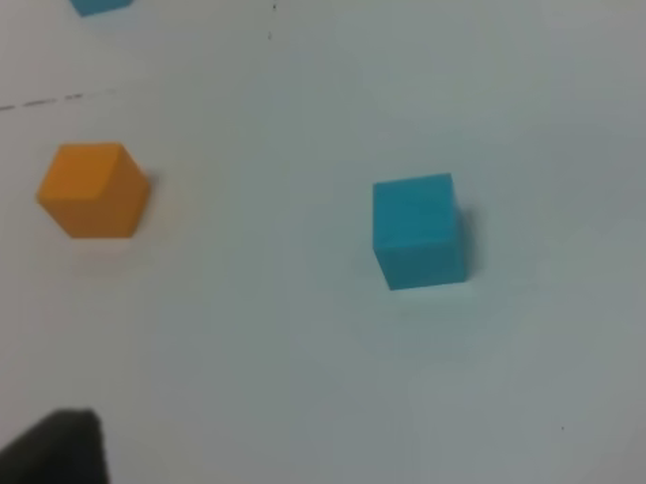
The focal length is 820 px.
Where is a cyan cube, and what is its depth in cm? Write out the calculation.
Location: (416, 233)
Endpoints: (410, 179), (424, 285)
Span in pixels = √((424 - 410)² + (285 - 179)²) = 107 px
Actual span ≈ 5.4 cm
Distance from the camera = focal length × actual span / span in pixels = 820 × 5.4 / 107 = 41.4 cm
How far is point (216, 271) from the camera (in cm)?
44.3
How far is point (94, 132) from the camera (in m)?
0.531
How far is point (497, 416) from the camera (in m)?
0.366
